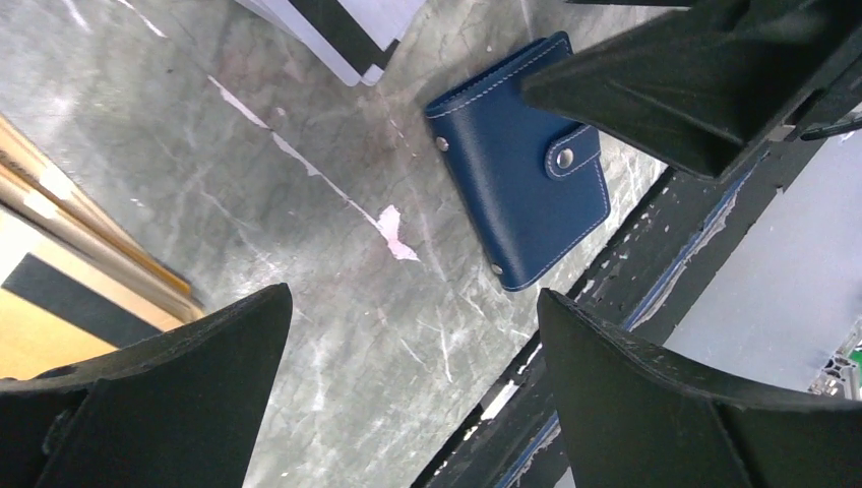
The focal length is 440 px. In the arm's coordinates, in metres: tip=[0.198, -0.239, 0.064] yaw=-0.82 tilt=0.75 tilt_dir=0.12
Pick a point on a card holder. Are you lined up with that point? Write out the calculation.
Card holder: pixel (521, 155)
Spot straight below the gripper: (356, 252)
Error right in the image ≈ 0.074 m
Error up in the image ≈ 0.041 m
Image right, in the arm's axes = (cos(yaw), sin(yaw)) = (cos(-0.82), sin(-0.82)) = (0.682, -0.731)
Image up, in the arm's axes = (-sin(yaw), cos(yaw)) = (0.731, 0.682)
Move = error right × image right + error up × image up = 0.074 × (0.682, -0.731) + 0.041 × (0.731, 0.682) = (0.080, -0.026) m
New position = tip + move = (0.198, -0.239) + (0.080, -0.026) = (0.278, -0.265) m
Length of the move = √(0.080² + (-0.026)²) = 0.084 m
Lined up (within 0.02 m)? 0.084 ≥ 0.02, so no
